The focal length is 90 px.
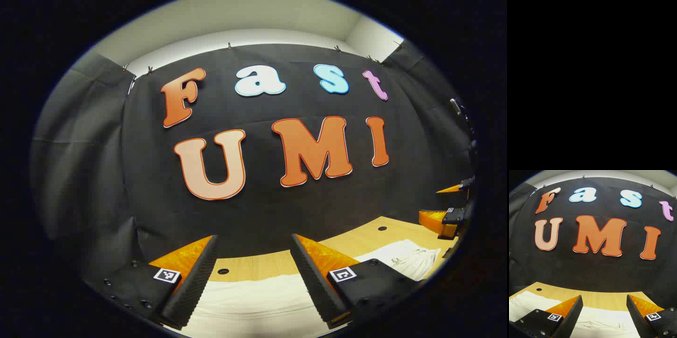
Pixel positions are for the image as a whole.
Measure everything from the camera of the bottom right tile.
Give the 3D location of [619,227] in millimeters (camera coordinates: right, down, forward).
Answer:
(186, -226, 571)

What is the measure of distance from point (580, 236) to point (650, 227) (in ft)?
1.85

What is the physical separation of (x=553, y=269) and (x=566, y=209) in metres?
0.56

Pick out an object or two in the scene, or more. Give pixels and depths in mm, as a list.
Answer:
- tabletop [603, 298]: 569 mm

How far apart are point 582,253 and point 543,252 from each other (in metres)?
0.33

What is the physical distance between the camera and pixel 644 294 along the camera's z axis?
0.62 m

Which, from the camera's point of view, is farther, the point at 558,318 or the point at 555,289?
the point at 555,289

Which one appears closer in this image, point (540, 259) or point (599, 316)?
point (599, 316)

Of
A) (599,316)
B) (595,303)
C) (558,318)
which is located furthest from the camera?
(595,303)

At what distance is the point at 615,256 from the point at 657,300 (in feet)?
2.56

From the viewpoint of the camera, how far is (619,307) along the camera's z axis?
0.44 metres

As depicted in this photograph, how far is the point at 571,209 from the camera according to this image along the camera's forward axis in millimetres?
577

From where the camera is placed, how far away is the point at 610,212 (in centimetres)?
57.2

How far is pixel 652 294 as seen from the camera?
24.24 inches

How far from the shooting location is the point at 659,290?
59.4cm

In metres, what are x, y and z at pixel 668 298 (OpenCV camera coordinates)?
(0.895, 0.597, 0.580)

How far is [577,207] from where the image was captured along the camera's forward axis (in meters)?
0.57

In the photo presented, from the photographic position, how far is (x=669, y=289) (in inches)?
22.34
